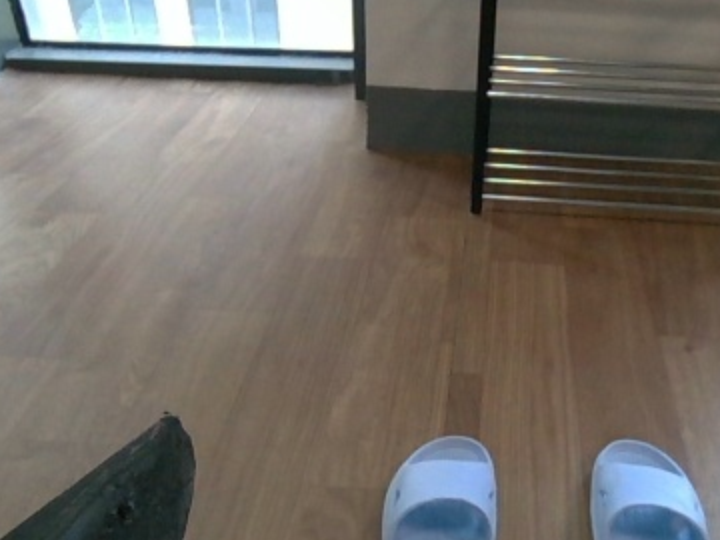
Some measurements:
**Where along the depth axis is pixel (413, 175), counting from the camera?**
134.4 centimeters

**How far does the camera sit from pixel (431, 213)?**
122.2 centimeters

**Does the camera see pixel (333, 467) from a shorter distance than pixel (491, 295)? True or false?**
true

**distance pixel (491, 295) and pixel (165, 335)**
40.7 centimeters

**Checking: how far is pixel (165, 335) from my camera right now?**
98.5 centimeters

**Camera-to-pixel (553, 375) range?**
88.1 centimeters

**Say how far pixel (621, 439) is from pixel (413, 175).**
66.8 centimeters

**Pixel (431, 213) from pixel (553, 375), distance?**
41.2 centimeters

